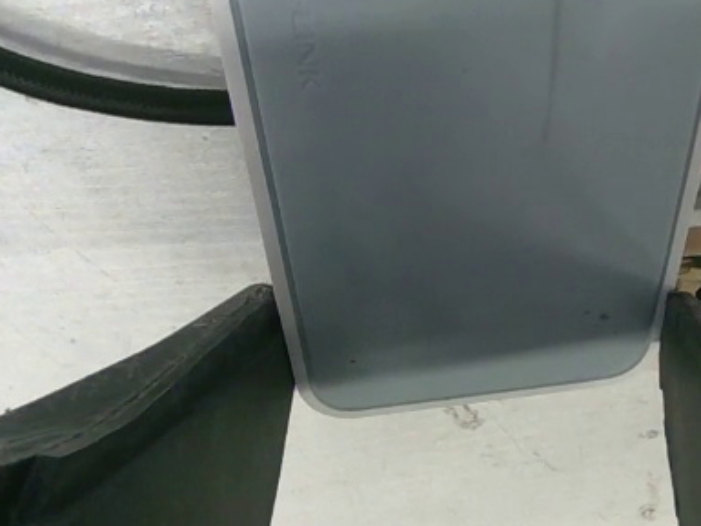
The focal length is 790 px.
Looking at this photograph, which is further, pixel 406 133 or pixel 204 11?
pixel 204 11

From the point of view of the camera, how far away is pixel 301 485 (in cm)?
22.6

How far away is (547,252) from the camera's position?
0.413ft

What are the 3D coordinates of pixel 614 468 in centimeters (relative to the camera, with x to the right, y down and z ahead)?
(7.4, 5.8, 21.6)

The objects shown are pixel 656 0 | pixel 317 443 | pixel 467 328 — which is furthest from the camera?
pixel 317 443

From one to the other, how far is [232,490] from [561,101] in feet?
0.243

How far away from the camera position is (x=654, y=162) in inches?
4.51

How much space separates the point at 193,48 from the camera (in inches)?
5.84

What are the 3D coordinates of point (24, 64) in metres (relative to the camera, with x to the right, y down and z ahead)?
(-0.057, -0.036, 0.151)

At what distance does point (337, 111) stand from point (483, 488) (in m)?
0.148

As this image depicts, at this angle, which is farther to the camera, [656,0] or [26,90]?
[26,90]

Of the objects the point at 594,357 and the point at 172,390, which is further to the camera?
the point at 594,357

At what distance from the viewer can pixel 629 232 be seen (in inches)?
4.85

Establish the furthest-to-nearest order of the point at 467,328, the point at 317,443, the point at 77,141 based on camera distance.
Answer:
the point at 317,443
the point at 77,141
the point at 467,328

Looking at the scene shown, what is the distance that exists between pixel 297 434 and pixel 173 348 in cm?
10.2

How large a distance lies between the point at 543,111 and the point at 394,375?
0.059 meters

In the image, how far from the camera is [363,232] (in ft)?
0.403

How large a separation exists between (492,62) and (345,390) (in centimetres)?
7.0

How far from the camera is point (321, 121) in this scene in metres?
0.110

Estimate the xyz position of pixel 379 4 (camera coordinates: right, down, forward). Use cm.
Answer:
(0.4, -3.3, 9.9)

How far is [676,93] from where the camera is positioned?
10.6 centimetres

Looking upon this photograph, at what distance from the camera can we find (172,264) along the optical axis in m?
0.180

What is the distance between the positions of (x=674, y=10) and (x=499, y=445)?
0.140 m
